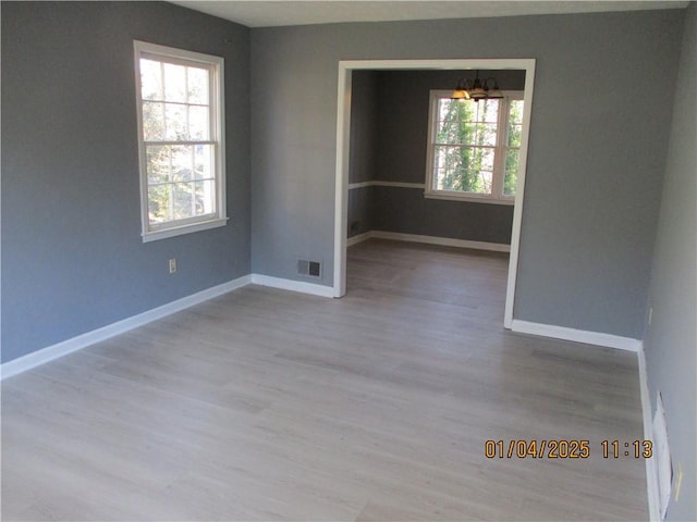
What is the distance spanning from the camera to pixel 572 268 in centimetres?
447

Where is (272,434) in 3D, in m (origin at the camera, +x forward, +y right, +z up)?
(3.01, -0.39, -0.90)

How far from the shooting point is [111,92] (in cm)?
400

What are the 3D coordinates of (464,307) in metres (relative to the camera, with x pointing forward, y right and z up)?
(5.34, 1.06, -0.42)

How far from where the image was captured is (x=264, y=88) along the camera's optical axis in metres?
5.39

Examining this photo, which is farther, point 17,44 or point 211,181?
point 211,181

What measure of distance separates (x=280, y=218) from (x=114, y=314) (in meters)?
1.87

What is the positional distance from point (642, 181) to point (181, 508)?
3.63 metres

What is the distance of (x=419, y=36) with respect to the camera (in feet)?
15.3

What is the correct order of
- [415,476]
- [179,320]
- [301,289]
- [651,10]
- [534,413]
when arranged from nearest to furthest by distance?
[415,476] < [534,413] < [651,10] < [179,320] < [301,289]

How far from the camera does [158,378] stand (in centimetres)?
360

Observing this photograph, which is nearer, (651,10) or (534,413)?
(534,413)

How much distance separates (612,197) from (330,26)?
8.80 feet

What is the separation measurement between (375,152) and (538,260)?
4.28 metres

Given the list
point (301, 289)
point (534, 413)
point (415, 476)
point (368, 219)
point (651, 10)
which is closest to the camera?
point (415, 476)

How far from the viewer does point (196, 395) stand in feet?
11.2

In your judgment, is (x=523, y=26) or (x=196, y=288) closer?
(x=523, y=26)

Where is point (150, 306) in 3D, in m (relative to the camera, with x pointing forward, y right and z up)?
(4.63, -1.57, -0.36)

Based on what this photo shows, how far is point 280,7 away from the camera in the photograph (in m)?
4.38

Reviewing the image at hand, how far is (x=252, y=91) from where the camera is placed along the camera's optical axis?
5.44 m

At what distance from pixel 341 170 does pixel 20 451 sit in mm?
3340

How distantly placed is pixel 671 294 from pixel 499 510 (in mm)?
1349

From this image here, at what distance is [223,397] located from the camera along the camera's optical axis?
3396 mm
